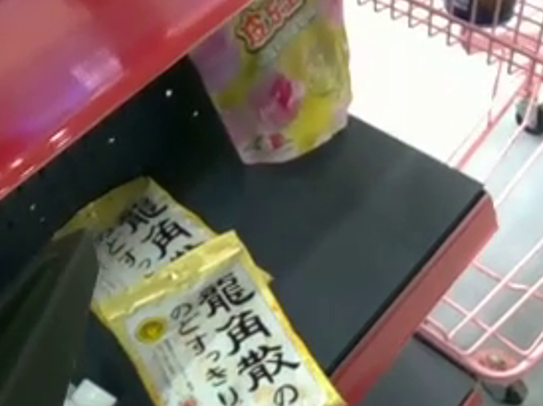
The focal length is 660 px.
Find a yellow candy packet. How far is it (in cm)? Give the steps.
Pixel: (234, 379)
Edge pixels: (154, 397), (283, 315)
Apparent size = sqrt((283 - 154)**2 + (397 - 315)**2) = 153 px
True size ~ 12.1 cm
Distance from the camera = focal length * true size / apparent size = 660 * 12.1 / 153 = 52.2 cm
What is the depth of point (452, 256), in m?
0.62
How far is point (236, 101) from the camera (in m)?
0.60
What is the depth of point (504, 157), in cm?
122.8
